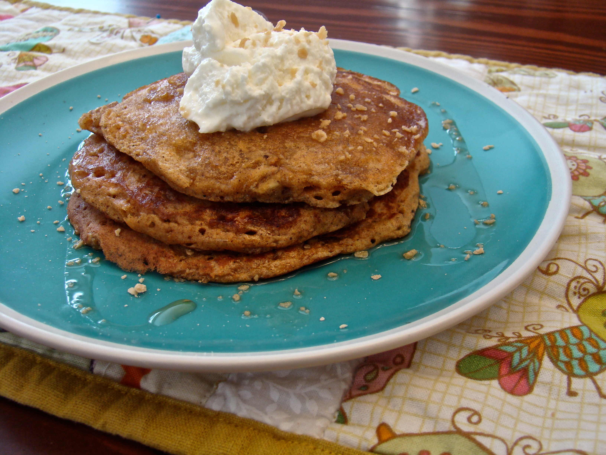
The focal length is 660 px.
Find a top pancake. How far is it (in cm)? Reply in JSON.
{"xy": [273, 147], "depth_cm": 22.8}
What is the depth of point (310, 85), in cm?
23.3
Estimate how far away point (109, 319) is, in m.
0.202
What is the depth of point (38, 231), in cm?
23.2
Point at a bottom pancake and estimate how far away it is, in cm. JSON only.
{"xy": [251, 266], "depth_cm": 22.0}
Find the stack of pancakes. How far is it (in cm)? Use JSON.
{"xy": [247, 184], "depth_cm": 22.0}
